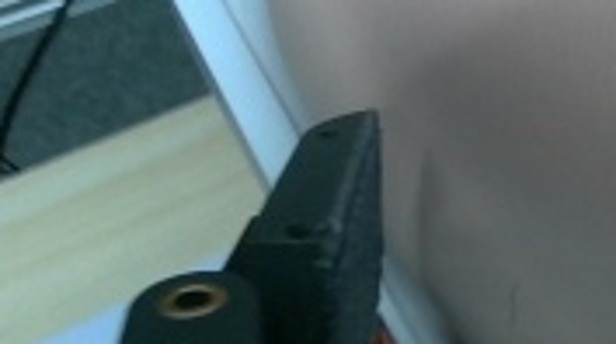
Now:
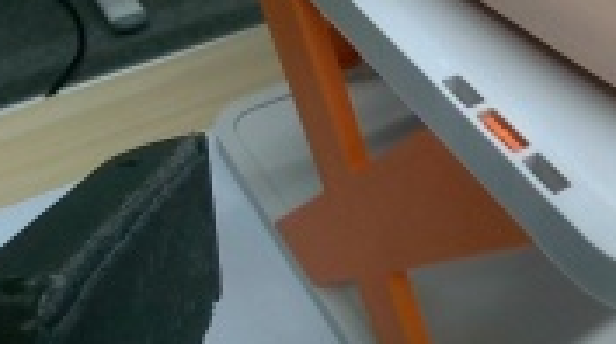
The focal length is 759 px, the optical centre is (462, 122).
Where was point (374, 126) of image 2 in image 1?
hidden
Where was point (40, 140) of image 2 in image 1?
[56, 222]
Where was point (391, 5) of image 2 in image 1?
out of view
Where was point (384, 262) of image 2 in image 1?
out of view
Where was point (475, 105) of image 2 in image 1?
out of view
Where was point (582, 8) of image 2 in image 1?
out of view
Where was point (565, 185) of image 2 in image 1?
out of view
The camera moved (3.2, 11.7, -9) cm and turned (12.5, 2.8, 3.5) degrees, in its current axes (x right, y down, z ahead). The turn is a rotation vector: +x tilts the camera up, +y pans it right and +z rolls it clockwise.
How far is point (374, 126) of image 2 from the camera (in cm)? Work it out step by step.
In image 1: hidden, so can't triangulate
Estimated depth ≈ 38.2 cm
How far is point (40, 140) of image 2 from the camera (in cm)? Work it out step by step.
In image 1: (56, 222)
Lens distortion: small
Corrected for the turn = (56, 222) rotated by (-12.5, -2.8, -3.5) degrees = (-7, 433)
Parallax in y = 433 − 140 = 293 px
Pixels from centre = 433 − 122 = 311 px
Depth = (focal length × move down − pixels from centre × move ahead) ÷ parallax = (759 × 11.7 − 311 × (-9)) ÷ 293 = (8880.3 − (-2799)) ÷ 293 = 11679.3 ÷ 293 = 39.9 cm
